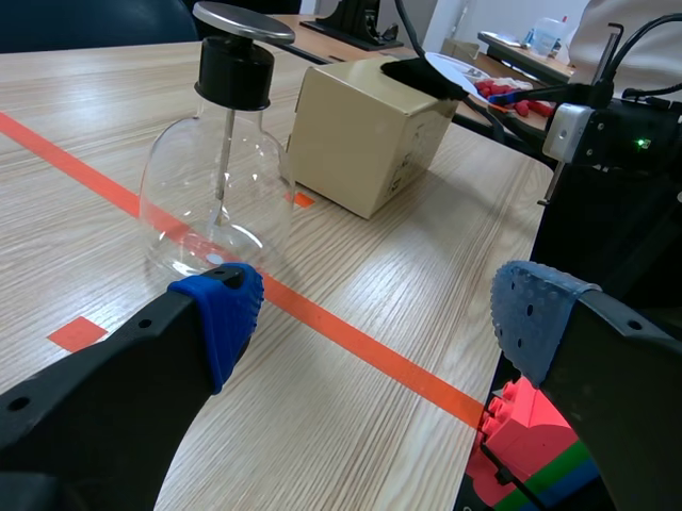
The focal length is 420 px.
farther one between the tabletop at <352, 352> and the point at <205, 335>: The tabletop at <352, 352>
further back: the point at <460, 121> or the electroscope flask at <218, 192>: The point at <460, 121>
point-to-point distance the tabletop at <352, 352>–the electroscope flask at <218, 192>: 124 mm
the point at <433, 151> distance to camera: 481 mm
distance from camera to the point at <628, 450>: 80 mm
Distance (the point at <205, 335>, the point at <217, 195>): 145 mm
